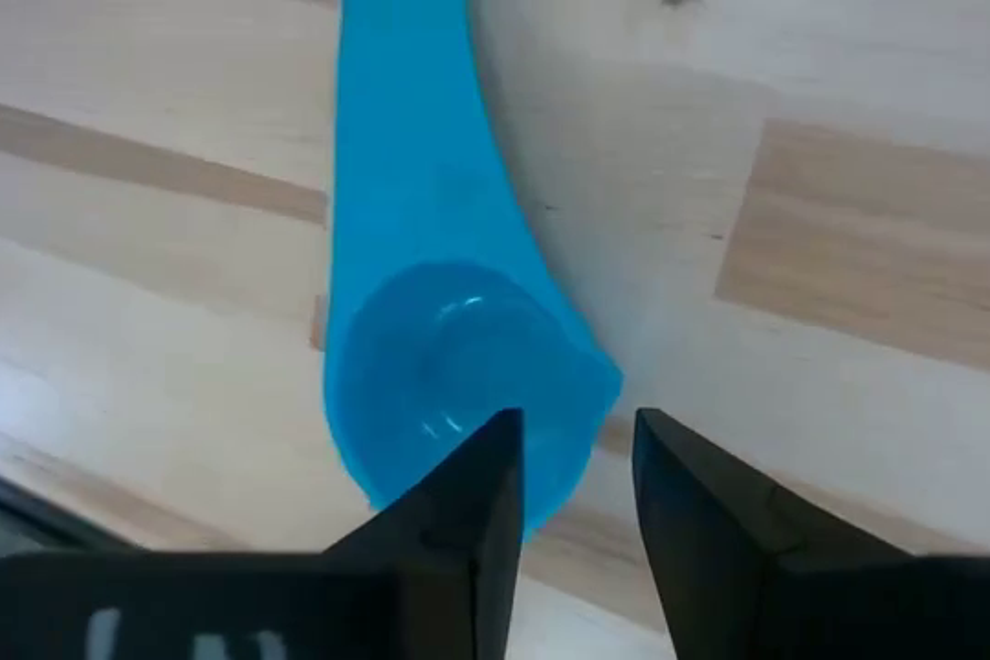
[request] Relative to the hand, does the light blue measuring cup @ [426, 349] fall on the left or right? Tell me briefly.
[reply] From the hand's current position, the light blue measuring cup @ [426, 349] is to the left.
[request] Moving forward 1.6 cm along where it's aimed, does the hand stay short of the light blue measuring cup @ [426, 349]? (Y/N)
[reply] Y
